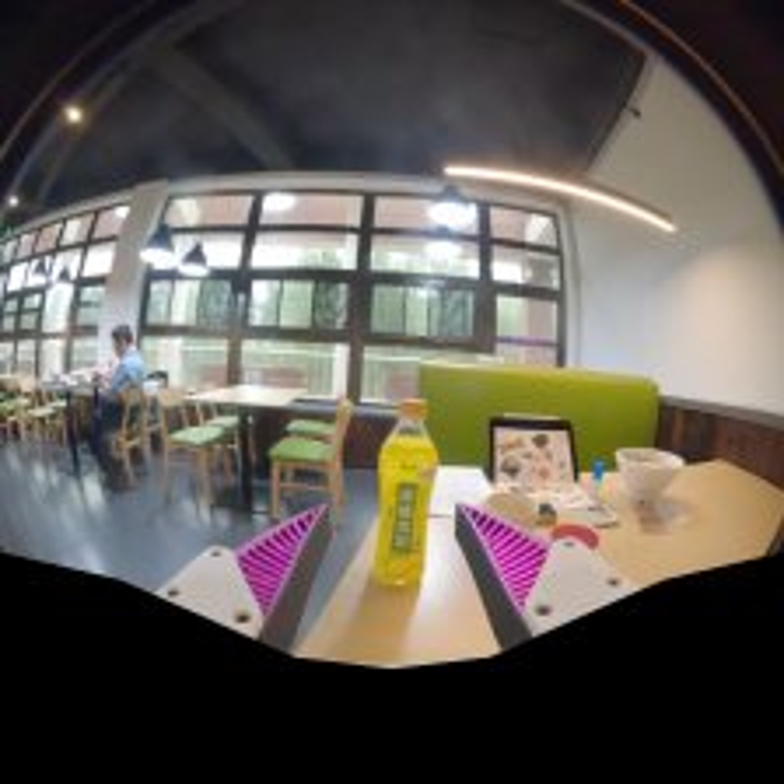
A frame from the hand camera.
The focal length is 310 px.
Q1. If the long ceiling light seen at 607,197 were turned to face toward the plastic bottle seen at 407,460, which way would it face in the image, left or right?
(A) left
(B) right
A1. A

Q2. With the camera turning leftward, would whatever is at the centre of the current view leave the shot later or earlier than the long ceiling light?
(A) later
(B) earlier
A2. A

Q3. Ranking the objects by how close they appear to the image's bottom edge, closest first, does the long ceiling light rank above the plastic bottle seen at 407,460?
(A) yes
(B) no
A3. B

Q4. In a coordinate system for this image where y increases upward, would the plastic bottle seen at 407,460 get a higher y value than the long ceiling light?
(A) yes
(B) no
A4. B

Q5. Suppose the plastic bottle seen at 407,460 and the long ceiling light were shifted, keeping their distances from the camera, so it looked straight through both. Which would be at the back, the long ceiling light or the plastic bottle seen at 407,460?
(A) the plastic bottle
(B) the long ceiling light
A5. B

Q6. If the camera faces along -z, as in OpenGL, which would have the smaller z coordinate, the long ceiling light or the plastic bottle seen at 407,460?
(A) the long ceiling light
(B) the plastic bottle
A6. A

